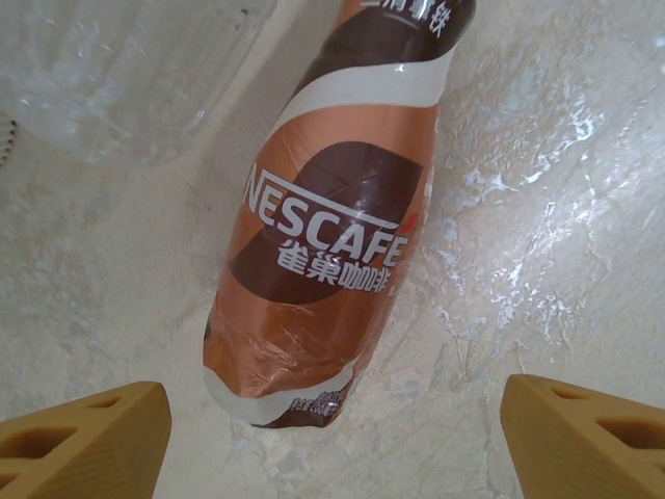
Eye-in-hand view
(1) Which object lies further away from the lens, the spot at 572,327 or the spot at 292,399? Tell me briefly.
Solution: The spot at 572,327 is further.
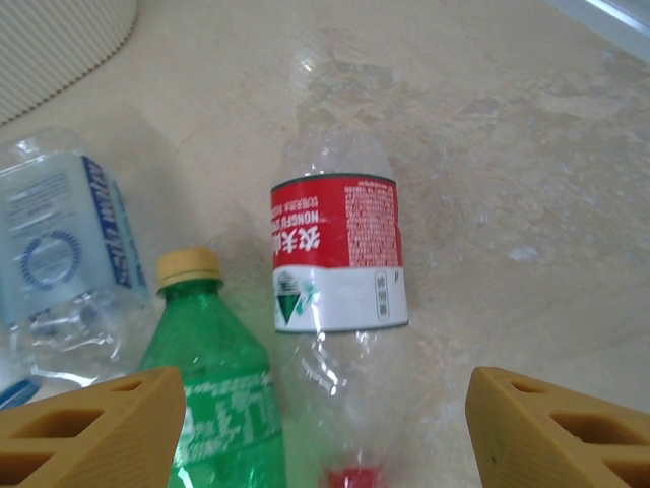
(2) Which object lies further away from the lens, the spot at 365,385 or the spot at 516,78? Tell me briefly.
Solution: The spot at 516,78 is further.
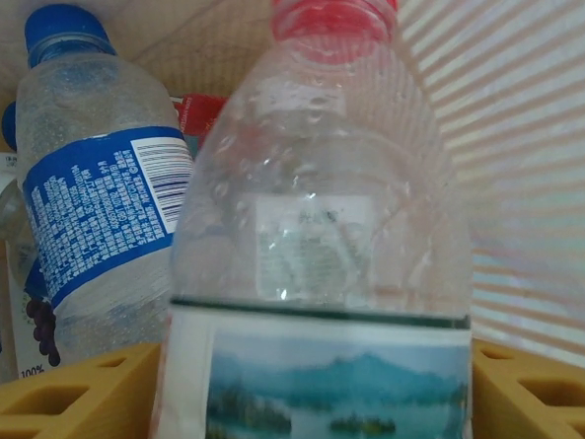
(3) Which object lies further away from the lens, the spot at 243,45 or the spot at 377,424? Tell me briefly.
Solution: The spot at 243,45 is further.
